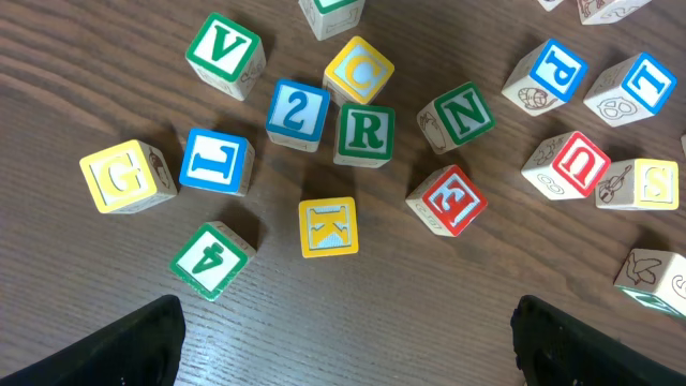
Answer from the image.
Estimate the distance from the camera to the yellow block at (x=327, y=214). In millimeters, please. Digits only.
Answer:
185
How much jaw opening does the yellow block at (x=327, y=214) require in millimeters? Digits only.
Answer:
29
